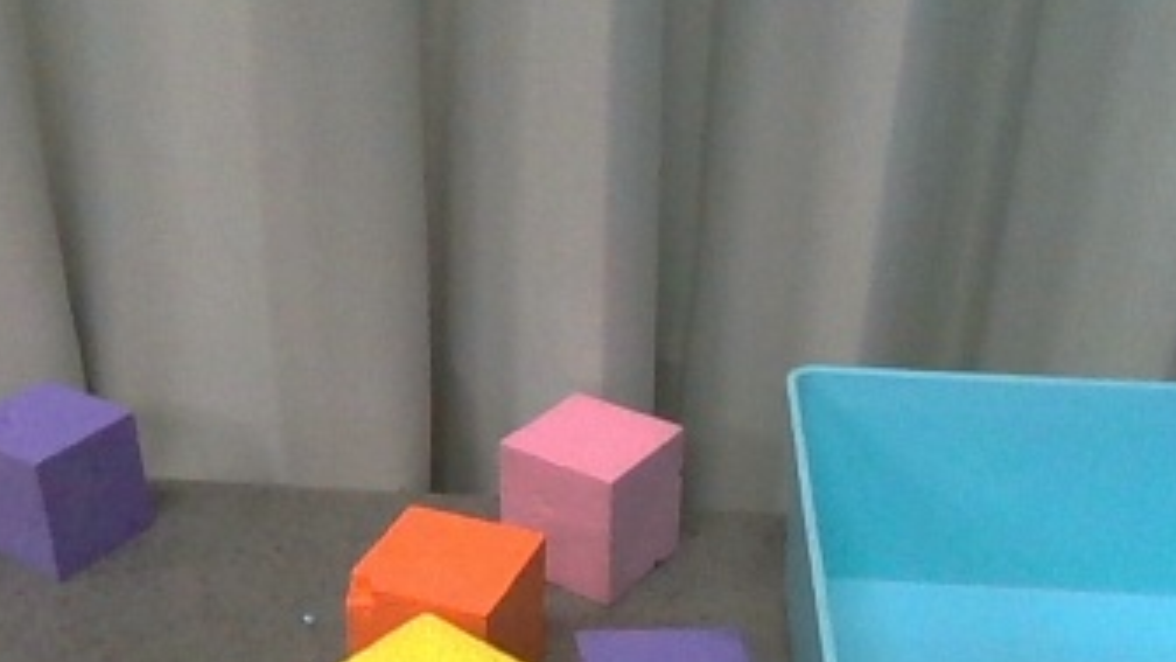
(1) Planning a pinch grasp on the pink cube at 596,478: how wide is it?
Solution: Approximately 78 mm
